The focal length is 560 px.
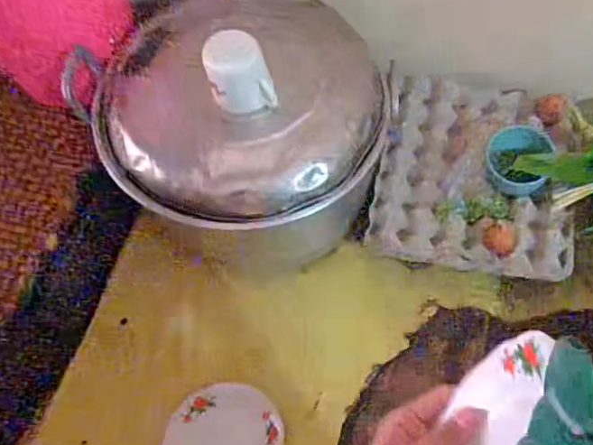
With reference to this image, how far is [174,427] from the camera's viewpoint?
0.768 m

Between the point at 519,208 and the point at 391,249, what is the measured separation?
19.6cm

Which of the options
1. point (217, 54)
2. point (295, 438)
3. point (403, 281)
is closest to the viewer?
point (217, 54)

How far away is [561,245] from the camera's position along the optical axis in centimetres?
76.0

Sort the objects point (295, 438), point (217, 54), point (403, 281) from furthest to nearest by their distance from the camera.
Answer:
1. point (403, 281)
2. point (295, 438)
3. point (217, 54)

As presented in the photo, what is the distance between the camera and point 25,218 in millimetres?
877

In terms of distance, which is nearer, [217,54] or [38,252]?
[217,54]

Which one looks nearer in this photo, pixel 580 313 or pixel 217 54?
pixel 217 54

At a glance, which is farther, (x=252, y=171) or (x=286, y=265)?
(x=286, y=265)

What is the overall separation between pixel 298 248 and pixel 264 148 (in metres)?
0.237

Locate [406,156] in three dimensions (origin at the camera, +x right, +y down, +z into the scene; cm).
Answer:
(17.5, -10.1, 87.3)

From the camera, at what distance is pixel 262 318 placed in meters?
0.864

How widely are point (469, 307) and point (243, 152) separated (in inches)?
16.18

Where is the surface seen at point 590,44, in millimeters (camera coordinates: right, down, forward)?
(536, -323, 979)

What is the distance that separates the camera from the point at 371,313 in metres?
0.848

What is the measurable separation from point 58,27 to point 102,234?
0.999 feet

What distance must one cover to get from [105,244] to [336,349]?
40.0 cm

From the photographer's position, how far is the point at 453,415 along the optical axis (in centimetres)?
36.2

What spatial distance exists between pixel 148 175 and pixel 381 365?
1.331ft

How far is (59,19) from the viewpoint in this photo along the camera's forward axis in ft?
2.580

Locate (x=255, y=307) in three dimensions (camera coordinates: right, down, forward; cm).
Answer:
(-5.8, 13.4, 87.4)

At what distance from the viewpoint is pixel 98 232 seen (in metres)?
0.945

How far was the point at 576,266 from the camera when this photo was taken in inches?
31.29
